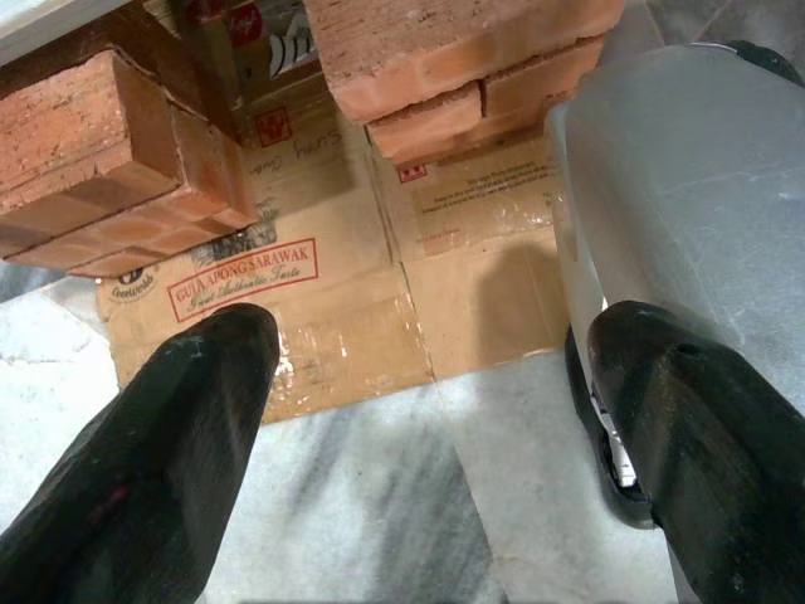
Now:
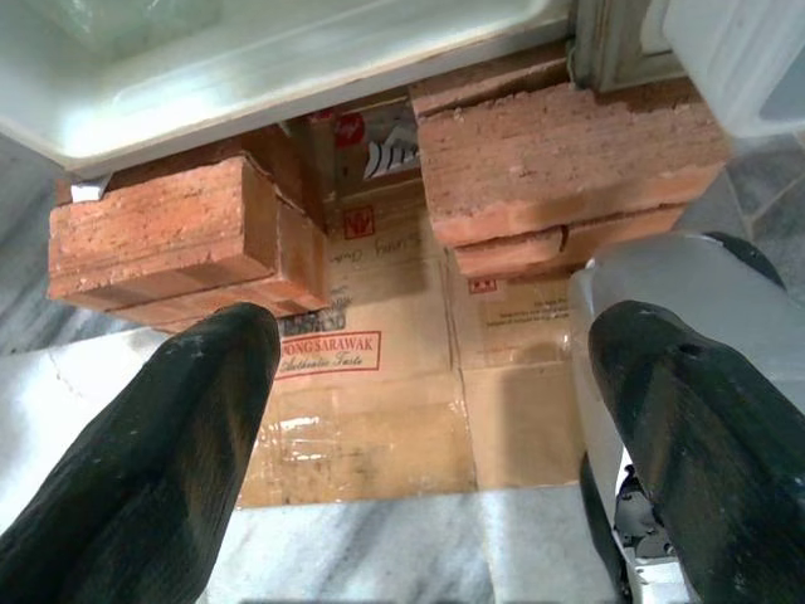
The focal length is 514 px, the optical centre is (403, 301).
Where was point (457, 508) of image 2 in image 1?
[417, 401]
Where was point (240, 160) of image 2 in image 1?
[109, 55]
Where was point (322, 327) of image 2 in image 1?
[253, 244]
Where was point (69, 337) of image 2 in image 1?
out of view
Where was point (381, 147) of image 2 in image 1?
[283, 40]
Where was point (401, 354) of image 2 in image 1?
[339, 257]
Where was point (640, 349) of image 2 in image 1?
on the gripper
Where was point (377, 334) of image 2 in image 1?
[311, 241]
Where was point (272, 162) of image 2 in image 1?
[154, 61]
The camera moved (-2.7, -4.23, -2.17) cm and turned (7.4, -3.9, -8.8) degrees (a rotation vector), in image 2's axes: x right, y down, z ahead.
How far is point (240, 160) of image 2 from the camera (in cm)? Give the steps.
In image 1: (109, 55)
Lens distortion: small
Corrected for the turn = (109, 55) rotated by (-7.4, 3.9, 8.8) degrees = (200, 103)
Shift in y = 103 - 160 = -57 px
Pixels from centre = 103 - 301 = -198 px
Depth = (focal length · move down - pixels from centre · move ahead) / shift = (514 · (-4.23) - (-198) · (-2.17)) / (-57) = (-2174.22 - 429.66) / (-57) = -2603.88 / (-57) = 45.7 cm
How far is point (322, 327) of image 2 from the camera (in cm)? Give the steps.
In image 1: (253, 244)
Lens distortion: small
Corrected for the turn = (253, 244) rotated by (-7.4, 3.9, 8.8) degrees = (296, 292)
Shift in y = 292 - 327 = -35 px
Pixels from centre = 292 - 301 = -9 px
Depth = (focal length · move down - pixels from centre · move ahead) / shift = (514 · (-4.23) - (-9) · (-2.17)) / (-35) = (-2174.22 - 19.53) / (-35) = -2193.75 / (-35) = 62.7 cm
